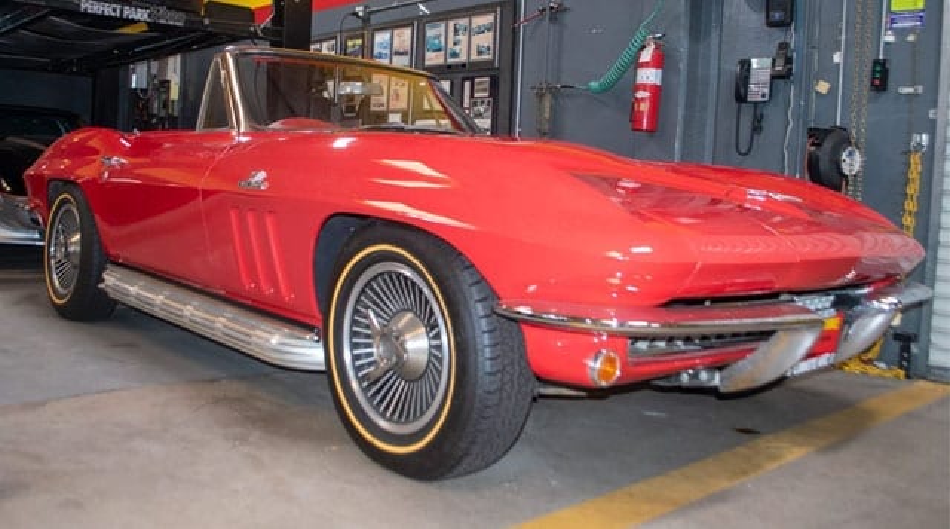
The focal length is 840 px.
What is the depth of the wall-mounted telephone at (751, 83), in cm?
525.8
